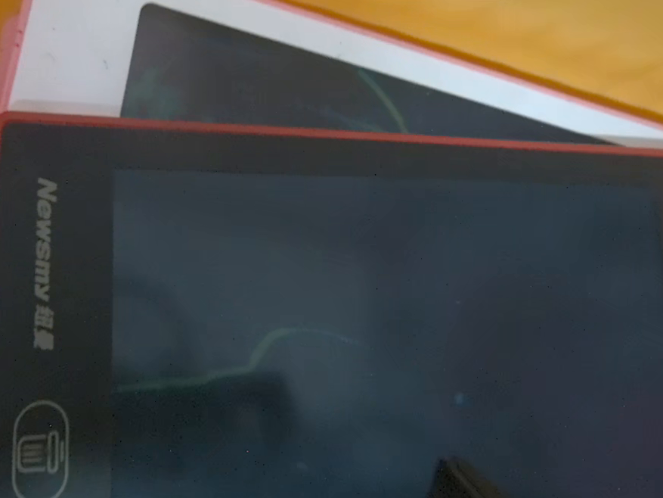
### Depth estimate for the top tablet at <383, 395>, please. Report lengths in cm.
15 cm.

### Estimate the distance from the camera to the pink tablet at <79, 23>. Report lengths in cm.
12 cm.

### Tell me the distance from the camera to pixel <246, 150>. Report lengths in cm.
13 cm.

### What's the as-the-crow-flies distance from pixel <364, 221> to pixel <559, 131>, in cm?
8 cm.

### How far is the pink tablet at <79, 23> from the top tablet at <383, 395>, in cm?
12 cm.

